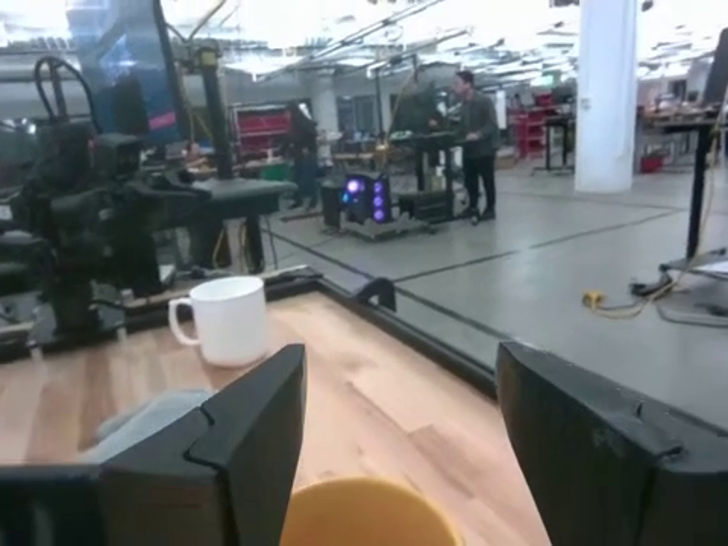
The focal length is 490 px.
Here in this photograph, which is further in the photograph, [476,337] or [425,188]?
[425,188]

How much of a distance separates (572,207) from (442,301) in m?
3.015

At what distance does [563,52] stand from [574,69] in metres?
0.239

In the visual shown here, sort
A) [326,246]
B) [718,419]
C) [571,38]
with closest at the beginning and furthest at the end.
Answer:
[718,419]
[326,246]
[571,38]

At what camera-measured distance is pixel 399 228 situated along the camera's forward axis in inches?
200.93

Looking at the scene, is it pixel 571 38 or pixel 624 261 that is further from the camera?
pixel 571 38

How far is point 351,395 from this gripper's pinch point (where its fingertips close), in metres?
0.400

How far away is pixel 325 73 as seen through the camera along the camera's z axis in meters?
5.802

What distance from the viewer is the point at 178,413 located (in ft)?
1.397

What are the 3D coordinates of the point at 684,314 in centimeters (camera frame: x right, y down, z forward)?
(179.0, 23.3, 276.1)

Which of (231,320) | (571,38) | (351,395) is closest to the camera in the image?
(351,395)

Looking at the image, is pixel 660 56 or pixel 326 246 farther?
pixel 660 56

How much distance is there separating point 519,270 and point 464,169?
1.724 m

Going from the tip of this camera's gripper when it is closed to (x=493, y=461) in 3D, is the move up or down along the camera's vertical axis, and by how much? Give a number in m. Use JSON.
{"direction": "down", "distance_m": 0.127}

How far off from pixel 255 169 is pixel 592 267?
3672 mm

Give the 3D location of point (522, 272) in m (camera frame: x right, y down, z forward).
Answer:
(1.186, -0.005, 3.712)

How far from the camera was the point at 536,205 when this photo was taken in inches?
229.38

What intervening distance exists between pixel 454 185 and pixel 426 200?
46.0cm

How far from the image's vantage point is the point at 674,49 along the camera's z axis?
546.9 centimetres

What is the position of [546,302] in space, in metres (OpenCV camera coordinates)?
(1.152, 0.187, 3.123)

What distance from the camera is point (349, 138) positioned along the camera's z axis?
18.580 ft

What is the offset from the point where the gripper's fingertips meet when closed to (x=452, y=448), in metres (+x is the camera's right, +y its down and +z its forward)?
(0.064, 0.124, 0.292)

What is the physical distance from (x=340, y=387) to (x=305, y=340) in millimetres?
136

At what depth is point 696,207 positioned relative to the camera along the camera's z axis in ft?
10.590

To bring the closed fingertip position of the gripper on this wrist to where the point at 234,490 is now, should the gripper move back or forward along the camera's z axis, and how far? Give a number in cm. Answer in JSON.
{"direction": "back", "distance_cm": 4.6}

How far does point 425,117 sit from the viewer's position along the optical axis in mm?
5128

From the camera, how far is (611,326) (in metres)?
2.709
